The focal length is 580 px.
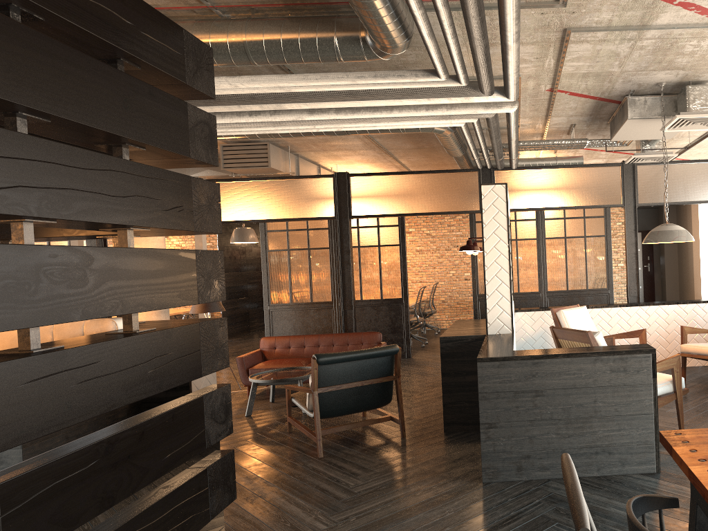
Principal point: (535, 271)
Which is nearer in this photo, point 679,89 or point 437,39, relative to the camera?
point 437,39

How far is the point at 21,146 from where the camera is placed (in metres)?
1.98

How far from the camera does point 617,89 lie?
18.8ft

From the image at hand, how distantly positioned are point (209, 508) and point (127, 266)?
55.4 inches

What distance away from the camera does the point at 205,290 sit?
311 centimetres

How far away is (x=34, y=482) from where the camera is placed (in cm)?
198

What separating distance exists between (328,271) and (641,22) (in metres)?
6.48

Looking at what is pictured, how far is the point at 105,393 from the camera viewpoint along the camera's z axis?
7.65ft

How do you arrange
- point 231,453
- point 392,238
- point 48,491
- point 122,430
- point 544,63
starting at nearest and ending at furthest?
1. point 48,491
2. point 122,430
3. point 231,453
4. point 544,63
5. point 392,238

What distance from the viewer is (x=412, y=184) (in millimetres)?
7878

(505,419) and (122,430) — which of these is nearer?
(122,430)

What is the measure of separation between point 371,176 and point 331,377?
13.0ft

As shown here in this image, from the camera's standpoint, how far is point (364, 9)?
291cm

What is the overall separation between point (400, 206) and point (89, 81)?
557 centimetres

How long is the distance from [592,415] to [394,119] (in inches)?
118

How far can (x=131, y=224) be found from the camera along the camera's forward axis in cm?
254

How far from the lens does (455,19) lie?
12.8 feet

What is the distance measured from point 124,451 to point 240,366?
4.58 meters

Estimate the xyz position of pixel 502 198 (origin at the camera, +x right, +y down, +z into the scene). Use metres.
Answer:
(-0.29, -0.62, 4.91)

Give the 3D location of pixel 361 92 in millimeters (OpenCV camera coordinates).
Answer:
(-1301, -1325, 4258)

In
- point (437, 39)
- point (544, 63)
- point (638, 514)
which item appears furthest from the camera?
point (544, 63)

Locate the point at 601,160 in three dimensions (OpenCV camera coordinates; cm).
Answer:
(113, -192, 997)

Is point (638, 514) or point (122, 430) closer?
point (638, 514)
